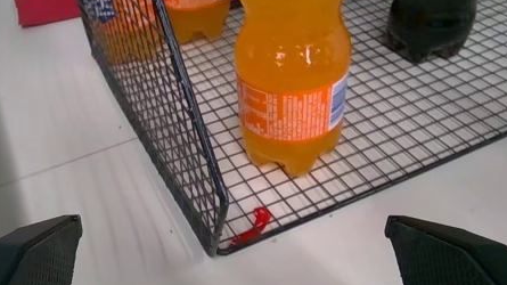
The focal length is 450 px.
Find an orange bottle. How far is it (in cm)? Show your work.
Pixel: (293, 42)
Opposite edges: (235, 46), (350, 46)
Apparent size = 350 - 235 = 115 px
True size ≈ 6.1 cm
Depth = focal length × true size / apparent size = 450 × 6.1 / 115 = 23.9 cm
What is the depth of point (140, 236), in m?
0.269
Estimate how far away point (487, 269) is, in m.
0.070
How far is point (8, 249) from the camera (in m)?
0.075
